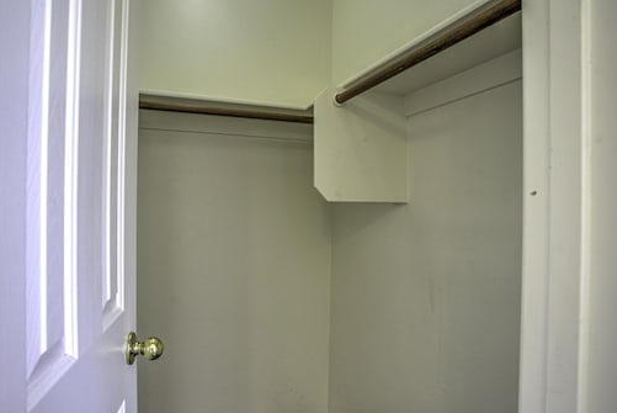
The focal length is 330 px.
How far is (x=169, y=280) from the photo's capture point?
5.01 feet

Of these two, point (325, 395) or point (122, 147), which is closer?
point (122, 147)

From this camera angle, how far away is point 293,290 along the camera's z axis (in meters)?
1.75

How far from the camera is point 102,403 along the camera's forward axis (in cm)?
51

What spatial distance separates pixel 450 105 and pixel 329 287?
1092mm

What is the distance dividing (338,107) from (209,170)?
706mm

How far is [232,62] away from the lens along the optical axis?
1603 millimetres

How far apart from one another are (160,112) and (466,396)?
1598mm

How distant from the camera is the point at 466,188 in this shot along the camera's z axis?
1081mm

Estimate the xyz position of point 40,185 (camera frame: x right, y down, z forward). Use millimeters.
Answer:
(-276, -21, 323)

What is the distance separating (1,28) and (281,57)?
1.57 metres

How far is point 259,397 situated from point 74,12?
5.77 ft

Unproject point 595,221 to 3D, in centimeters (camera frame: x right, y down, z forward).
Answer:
(32, 2, 40)

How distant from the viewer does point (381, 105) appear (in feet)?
4.29

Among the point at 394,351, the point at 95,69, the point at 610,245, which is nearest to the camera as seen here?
the point at 610,245

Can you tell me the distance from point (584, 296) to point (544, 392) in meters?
0.14

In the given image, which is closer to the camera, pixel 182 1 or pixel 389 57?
pixel 389 57

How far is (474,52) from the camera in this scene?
94 cm

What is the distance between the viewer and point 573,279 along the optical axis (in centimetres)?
41

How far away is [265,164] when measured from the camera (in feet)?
5.56

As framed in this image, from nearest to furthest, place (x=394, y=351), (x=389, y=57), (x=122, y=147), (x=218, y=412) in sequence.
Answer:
(x=122, y=147), (x=389, y=57), (x=394, y=351), (x=218, y=412)

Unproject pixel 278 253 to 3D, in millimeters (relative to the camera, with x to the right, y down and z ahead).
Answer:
(-160, 247, 1728)

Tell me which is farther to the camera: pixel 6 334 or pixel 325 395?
pixel 325 395
